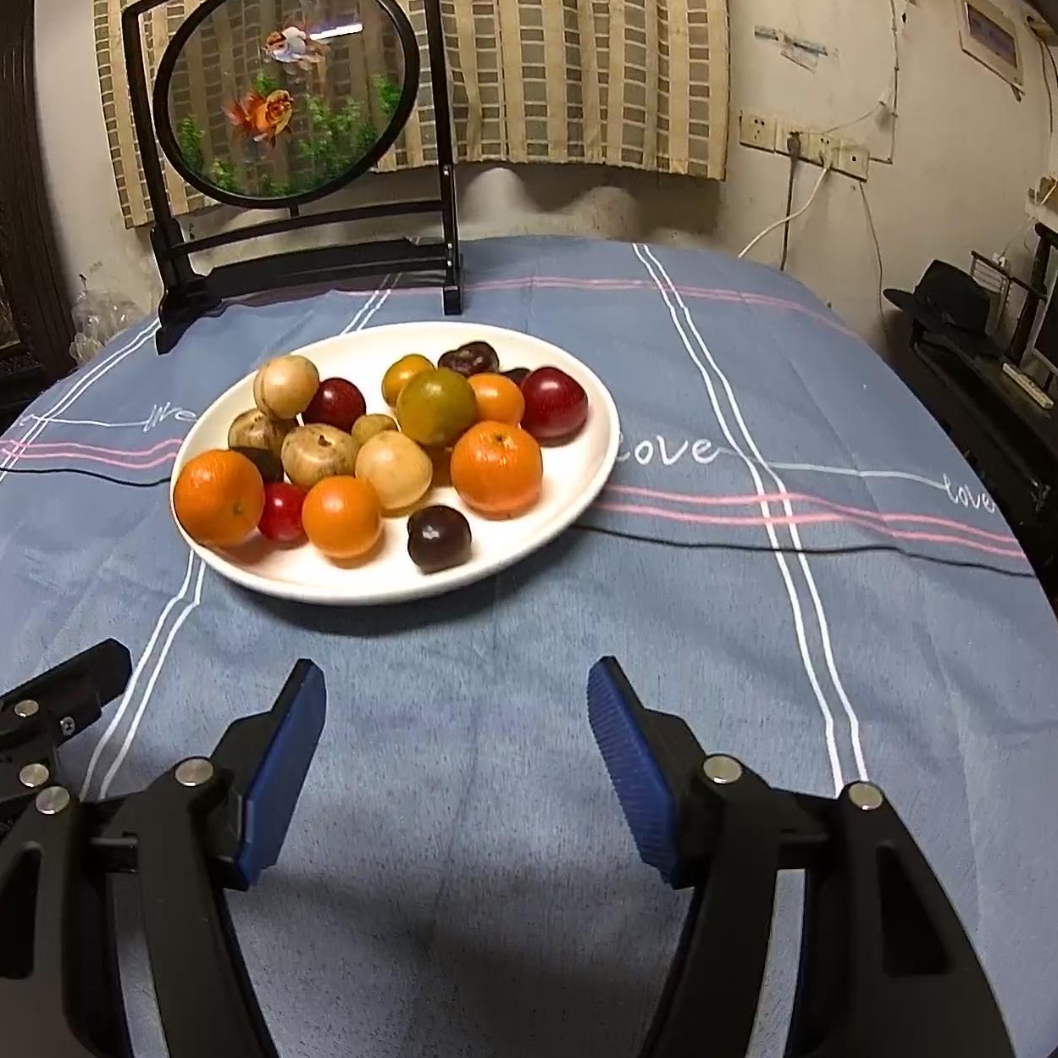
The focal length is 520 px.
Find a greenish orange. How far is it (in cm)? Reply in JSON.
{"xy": [436, 406], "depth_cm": 24.5}
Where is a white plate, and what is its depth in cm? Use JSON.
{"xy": [576, 500], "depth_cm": 22.3}
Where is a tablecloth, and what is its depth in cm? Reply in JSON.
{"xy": [721, 661], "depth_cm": 19.5}
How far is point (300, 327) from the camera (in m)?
0.478
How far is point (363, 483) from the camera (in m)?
0.238
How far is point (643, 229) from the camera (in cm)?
96.5
